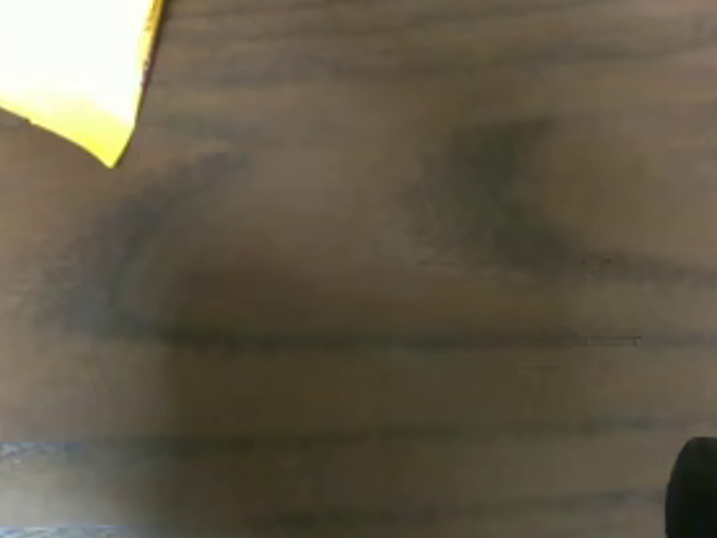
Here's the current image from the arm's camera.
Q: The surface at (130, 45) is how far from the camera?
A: Its depth is about 7.9 in.
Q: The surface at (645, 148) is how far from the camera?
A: Its depth is about 8.8 in.
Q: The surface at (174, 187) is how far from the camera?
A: Its depth is about 8.1 in.
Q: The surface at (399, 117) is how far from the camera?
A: Its depth is about 8.5 in.
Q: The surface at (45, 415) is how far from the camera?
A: Its depth is about 7.4 in.
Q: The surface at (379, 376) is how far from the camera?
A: Its depth is about 7.9 in.
